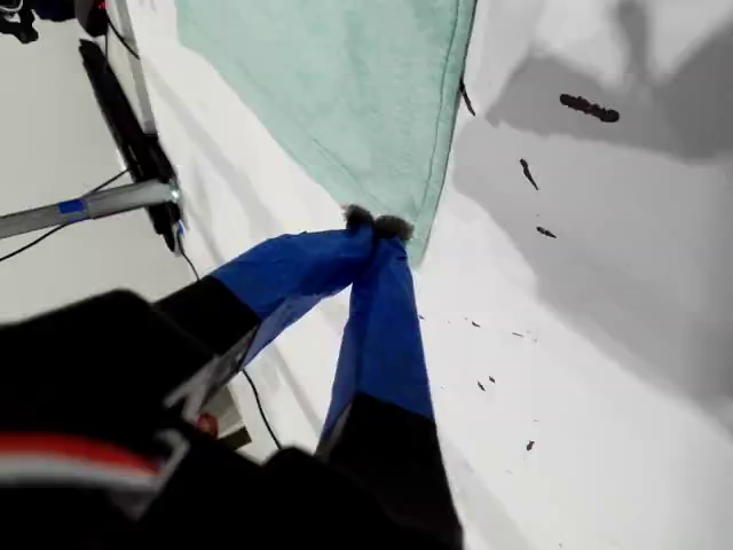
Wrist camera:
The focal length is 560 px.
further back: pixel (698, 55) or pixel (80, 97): pixel (80, 97)
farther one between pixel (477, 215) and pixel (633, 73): pixel (477, 215)
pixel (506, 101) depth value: 6 inches
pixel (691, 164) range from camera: 5 inches
